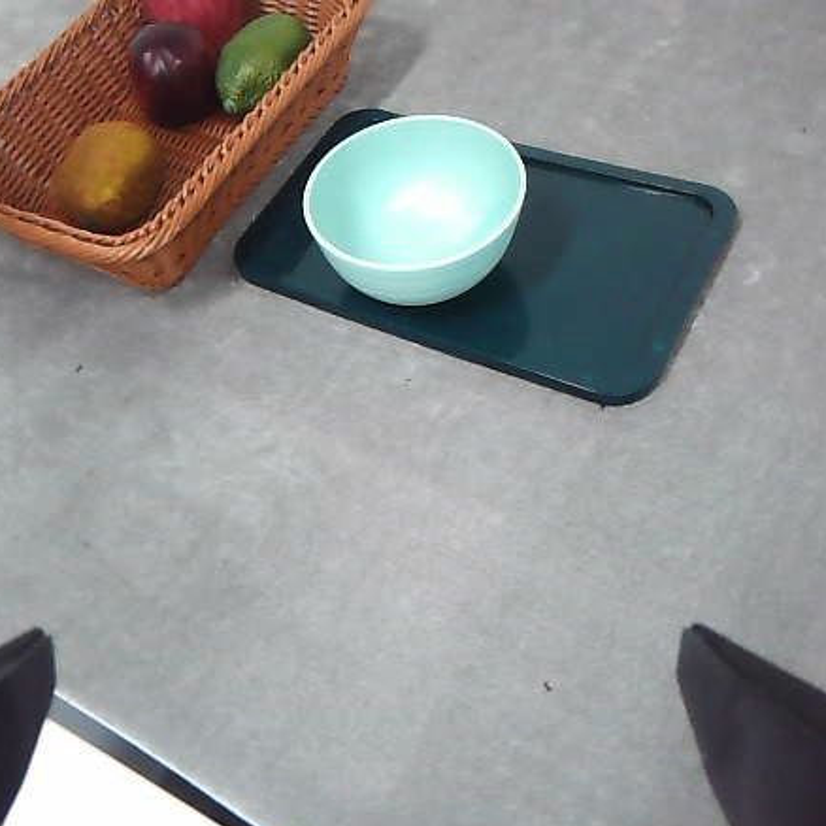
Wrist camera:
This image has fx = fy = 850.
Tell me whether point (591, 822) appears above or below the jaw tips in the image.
below
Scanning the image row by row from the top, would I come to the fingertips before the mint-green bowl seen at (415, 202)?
no
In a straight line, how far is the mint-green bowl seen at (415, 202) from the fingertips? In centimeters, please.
~42.6 centimeters
